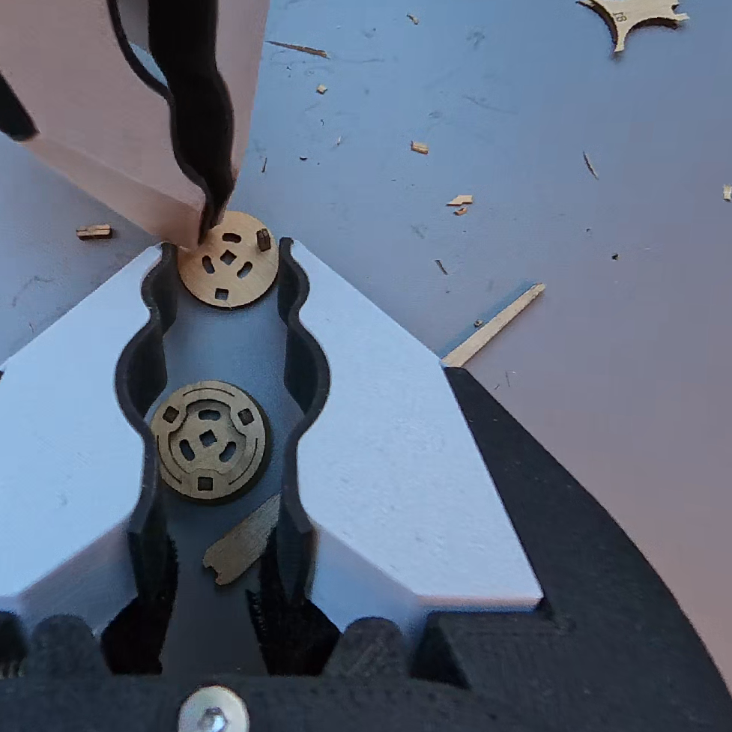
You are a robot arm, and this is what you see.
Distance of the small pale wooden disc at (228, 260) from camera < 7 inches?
Yes
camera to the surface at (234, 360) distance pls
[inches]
5.7 inches
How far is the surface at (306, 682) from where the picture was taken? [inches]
2.2 inches
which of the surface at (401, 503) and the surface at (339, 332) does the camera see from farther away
The surface at (339, 332)
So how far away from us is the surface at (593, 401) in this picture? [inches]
6.3 inches
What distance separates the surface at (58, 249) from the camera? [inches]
5.5 inches
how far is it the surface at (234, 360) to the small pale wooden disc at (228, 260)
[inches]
1.0 inches
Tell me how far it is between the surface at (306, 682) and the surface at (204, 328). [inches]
4.0 inches
